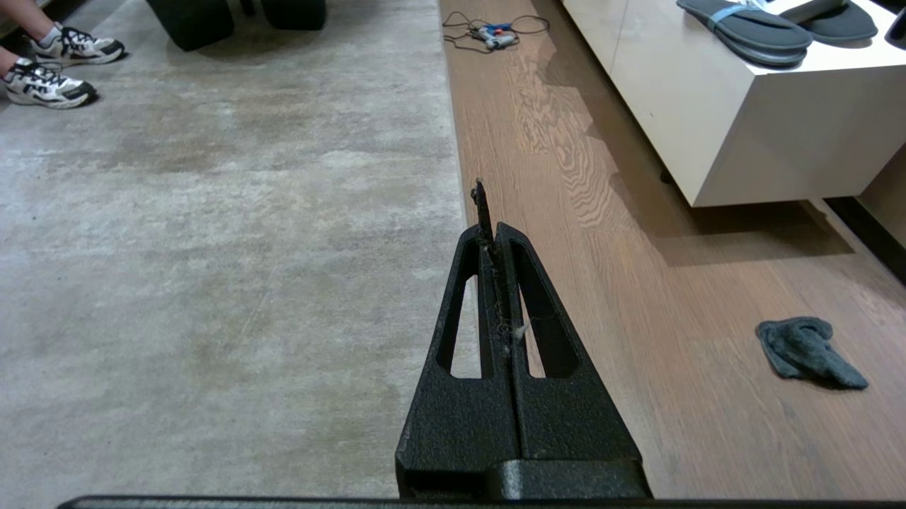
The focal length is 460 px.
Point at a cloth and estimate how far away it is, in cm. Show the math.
Pixel: (807, 352)
Edges: (807, 379), (818, 318)
Span in pixels = √((818 - 807)² + (379 - 318)²) = 62 px
Physical span ≈ 11.4 cm
Distance from the camera = focal length · physical span / span in pixels = 460 · 11.4 / 62 = 84.6 cm
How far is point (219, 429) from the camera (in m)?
0.77
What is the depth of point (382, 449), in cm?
73.6
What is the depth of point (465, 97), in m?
1.46
